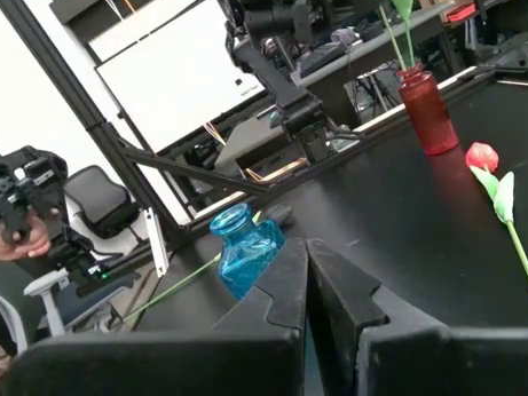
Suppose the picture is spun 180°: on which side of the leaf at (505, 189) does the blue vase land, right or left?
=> right
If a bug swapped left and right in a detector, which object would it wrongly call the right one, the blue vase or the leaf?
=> the blue vase
